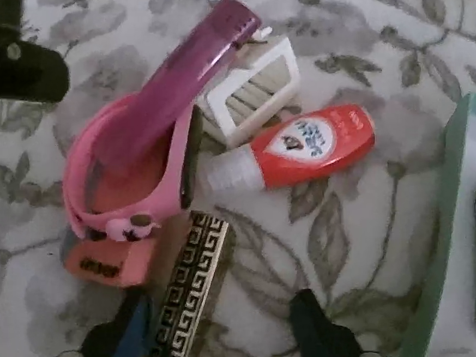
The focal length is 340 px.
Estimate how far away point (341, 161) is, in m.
0.129
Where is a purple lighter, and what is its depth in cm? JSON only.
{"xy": [205, 52], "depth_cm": 10.9}
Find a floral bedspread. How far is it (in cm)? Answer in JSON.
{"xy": [348, 3], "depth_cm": 17.8}
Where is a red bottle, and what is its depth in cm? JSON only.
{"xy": [307, 146], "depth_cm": 12.7}
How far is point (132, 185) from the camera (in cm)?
12.1
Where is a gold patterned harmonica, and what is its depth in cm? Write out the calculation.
Position in the image: (181, 322)
Edge pixels: (159, 314), (199, 327)
Size in pixels = sqrt((199 - 159)**2 + (327 - 314)**2) = 42 px
Actual size ~ 1.4 cm
Distance = focal length * actual size / size in pixels = 340 * 1.4 / 42 = 11.3 cm
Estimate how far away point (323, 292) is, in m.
0.125
